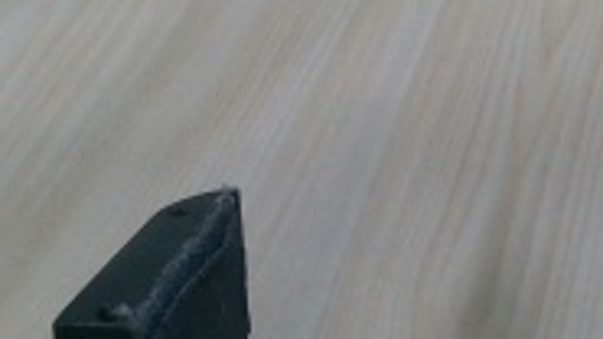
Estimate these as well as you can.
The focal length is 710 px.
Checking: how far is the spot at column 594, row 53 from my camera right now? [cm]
22.5 cm

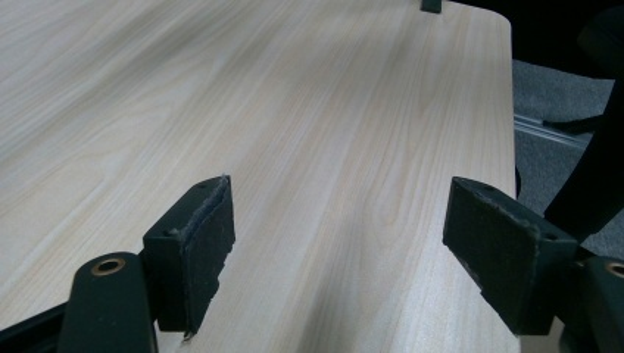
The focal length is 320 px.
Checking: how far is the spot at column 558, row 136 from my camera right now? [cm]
116.5 cm

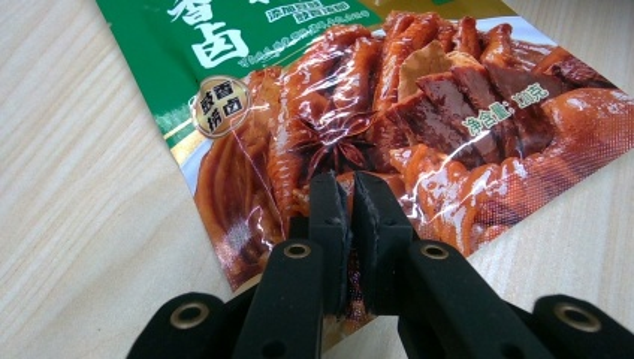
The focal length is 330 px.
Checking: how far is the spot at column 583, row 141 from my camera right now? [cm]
12.1 cm

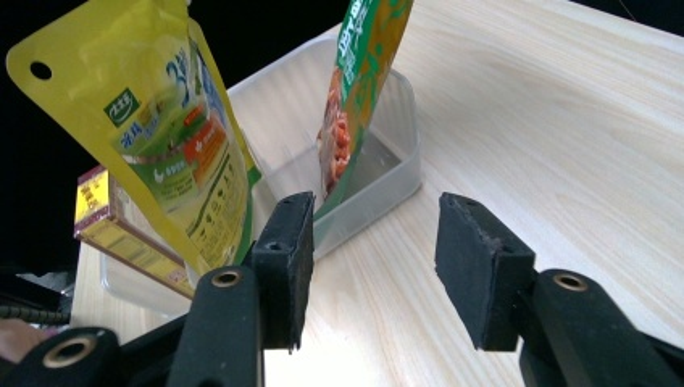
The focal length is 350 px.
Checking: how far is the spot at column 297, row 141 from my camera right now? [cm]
35.8 cm

